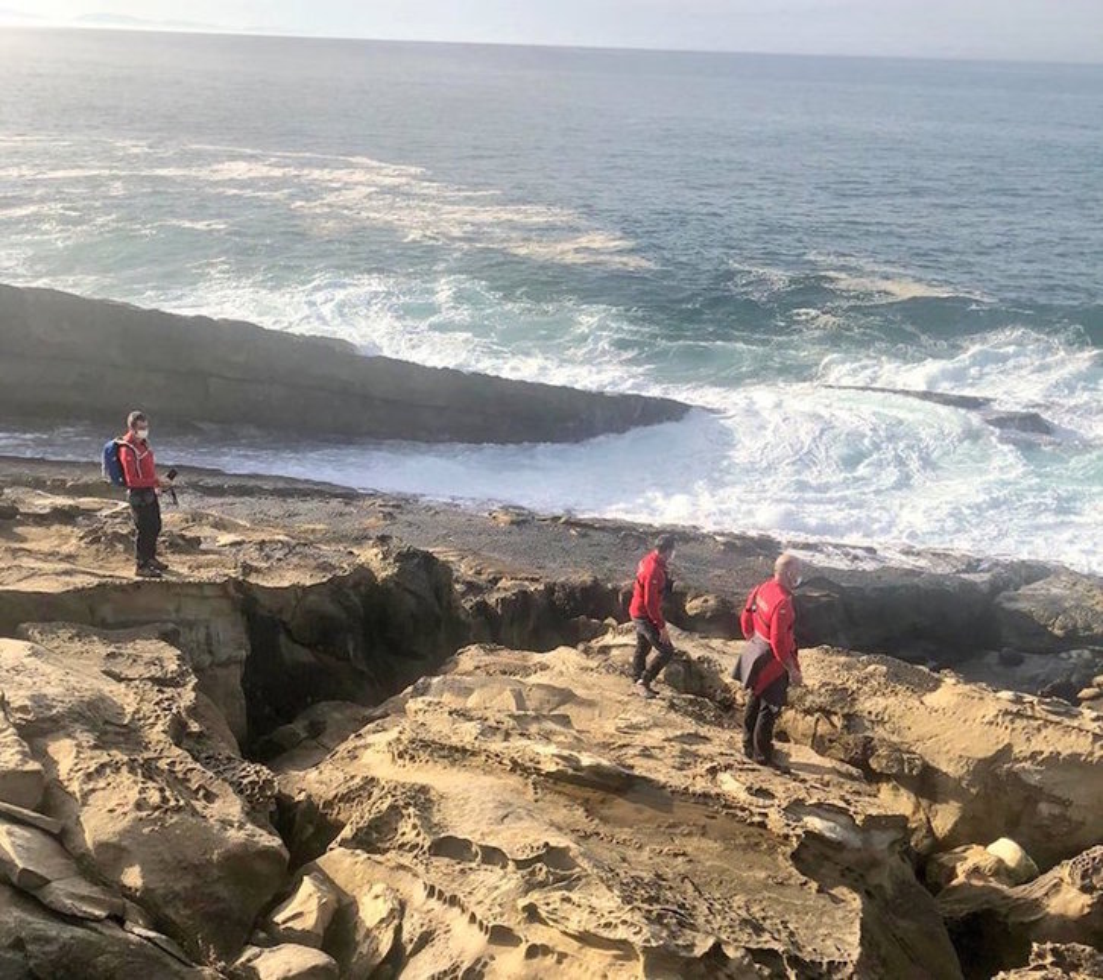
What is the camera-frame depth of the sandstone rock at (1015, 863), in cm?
707.8
